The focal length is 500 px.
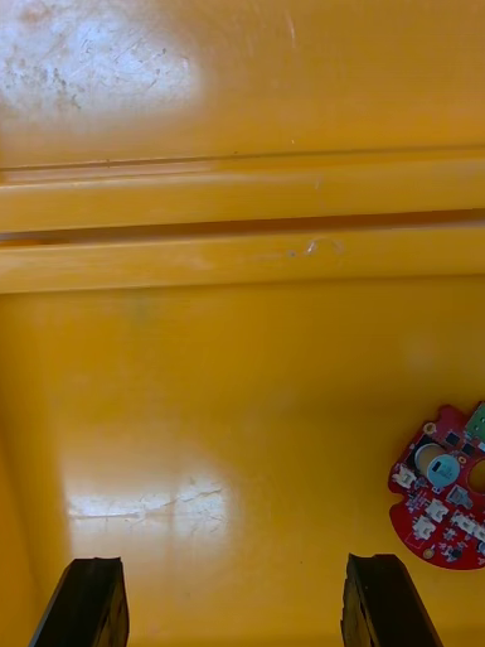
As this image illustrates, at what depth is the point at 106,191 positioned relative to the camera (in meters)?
0.161

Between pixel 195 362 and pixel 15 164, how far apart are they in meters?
0.116

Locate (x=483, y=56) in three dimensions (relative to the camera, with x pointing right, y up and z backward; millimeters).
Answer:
(96, 106, -199)

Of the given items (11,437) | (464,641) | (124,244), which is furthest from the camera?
(464,641)

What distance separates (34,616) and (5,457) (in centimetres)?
10.1

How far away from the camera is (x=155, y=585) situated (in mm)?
276

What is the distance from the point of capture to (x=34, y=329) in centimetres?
23.0

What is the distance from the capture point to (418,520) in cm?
24.7

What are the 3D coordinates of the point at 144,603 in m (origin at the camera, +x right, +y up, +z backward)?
(-0.057, -0.162, -0.279)

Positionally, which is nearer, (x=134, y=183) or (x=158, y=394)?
(x=134, y=183)

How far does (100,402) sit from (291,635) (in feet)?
0.602

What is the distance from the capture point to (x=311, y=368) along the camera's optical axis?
238mm

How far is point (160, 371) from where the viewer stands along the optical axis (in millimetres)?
237

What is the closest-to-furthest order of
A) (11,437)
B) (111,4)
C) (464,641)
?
1. (111,4)
2. (11,437)
3. (464,641)

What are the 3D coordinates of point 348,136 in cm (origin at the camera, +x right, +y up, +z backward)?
(4.4, 7.7, -20.7)

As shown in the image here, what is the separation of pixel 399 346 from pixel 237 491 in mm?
112

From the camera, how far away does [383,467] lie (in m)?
0.254

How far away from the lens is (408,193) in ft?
0.535

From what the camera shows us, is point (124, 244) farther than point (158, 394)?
No

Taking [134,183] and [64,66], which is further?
[64,66]

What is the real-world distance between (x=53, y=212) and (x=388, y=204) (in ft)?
0.359

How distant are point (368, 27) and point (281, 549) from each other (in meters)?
0.253

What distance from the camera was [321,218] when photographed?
164 millimetres
